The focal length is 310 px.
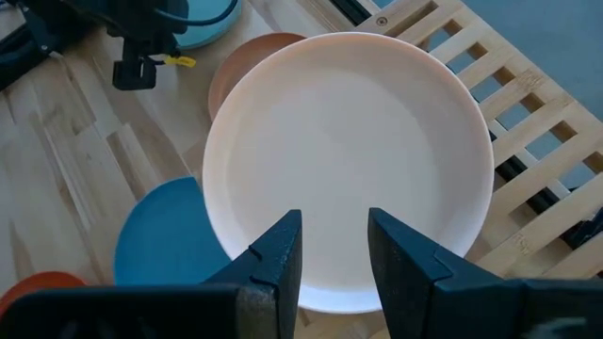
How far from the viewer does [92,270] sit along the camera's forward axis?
427 millimetres

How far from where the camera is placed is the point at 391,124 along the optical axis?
209 mm

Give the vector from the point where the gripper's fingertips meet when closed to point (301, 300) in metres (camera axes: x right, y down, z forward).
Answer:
(-0.014, 0.056, 0.065)

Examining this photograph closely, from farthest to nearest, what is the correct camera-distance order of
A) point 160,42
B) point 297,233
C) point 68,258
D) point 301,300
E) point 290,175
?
point 68,258, point 160,42, point 290,175, point 301,300, point 297,233

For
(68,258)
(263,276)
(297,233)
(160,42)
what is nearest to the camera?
(263,276)

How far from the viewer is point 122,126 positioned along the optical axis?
0.478 metres

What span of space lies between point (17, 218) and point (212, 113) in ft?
1.155

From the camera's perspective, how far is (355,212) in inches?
7.86

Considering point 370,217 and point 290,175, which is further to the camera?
point 290,175

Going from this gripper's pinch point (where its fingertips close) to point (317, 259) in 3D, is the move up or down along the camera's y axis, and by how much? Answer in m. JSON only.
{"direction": "down", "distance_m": 0.037}

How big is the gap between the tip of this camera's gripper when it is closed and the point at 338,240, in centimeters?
9.0

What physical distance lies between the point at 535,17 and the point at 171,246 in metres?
1.632

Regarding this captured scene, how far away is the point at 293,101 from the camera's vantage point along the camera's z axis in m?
0.226

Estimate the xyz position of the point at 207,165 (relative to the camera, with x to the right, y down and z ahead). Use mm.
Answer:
(-70, -4, 213)

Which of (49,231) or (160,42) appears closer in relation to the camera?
(160,42)

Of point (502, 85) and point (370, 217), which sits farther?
point (502, 85)

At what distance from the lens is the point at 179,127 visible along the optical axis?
0.458 metres

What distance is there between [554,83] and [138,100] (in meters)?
0.524

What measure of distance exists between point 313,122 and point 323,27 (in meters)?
0.294

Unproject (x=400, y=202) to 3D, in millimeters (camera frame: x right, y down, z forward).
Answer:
(60, 21, 196)

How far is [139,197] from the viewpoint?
0.442 m

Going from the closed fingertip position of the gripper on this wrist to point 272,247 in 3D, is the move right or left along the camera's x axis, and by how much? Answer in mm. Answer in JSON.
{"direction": "left", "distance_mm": 19}

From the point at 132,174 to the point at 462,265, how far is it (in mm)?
488

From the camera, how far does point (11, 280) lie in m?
0.446

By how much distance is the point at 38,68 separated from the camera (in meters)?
0.541

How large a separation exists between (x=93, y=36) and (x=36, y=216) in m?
0.319

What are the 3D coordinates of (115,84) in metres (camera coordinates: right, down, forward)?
(-0.252, -0.114, 0.397)
